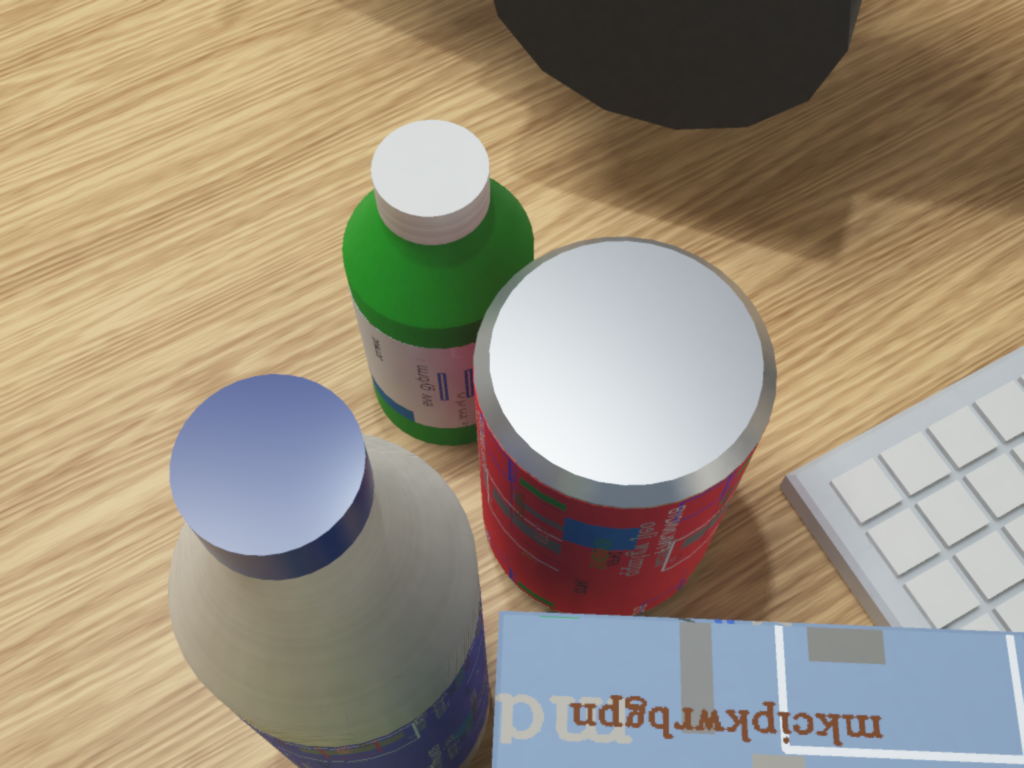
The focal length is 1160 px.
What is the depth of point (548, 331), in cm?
28.2
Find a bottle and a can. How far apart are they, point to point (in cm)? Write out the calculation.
Bottle: pixel (331, 587), depth ≈ 19.4 cm
Can: pixel (615, 419), depth ≈ 27.2 cm
Difference across the image ≈ 6.0 cm
Depth difference = 27.2 − 19.4 = 7.8 cm
Distance = √(difference across the image² + depth difference²) = √(6.0² + 7.8²) = 9.8 cm
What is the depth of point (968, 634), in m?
0.188
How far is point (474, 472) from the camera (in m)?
0.384
